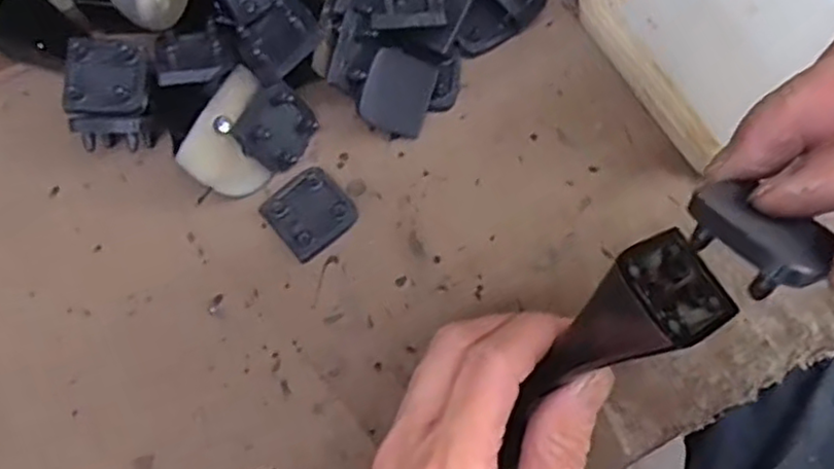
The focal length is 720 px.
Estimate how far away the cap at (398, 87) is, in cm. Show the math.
Opposite edges: (410, 54), (382, 132)
Actual size: about 3.5 cm
Apparent size = sqrt((410 - 382)^2 + (132 - 54)^2) = 83 px
Depth = focal length * actual size / apparent size = 720 * 3.5 / 83 = 30.4 cm
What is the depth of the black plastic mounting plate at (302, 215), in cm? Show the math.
Opposite edges: (280, 237), (341, 188)
Actual size: about 3.4 cm
Apparent size = sqrt((341 - 280)^2 + (237 - 188)^2) = 78 px
Depth = focal length * actual size / apparent size = 720 * 3.4 / 78 = 31.4 cm
